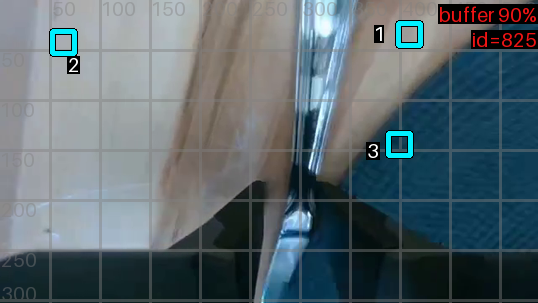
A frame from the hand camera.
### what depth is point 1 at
About 97mm.

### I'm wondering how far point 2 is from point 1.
Approximately 121mm.

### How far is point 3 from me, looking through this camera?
Looks like 106mm.

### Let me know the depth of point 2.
Roughly 92mm.

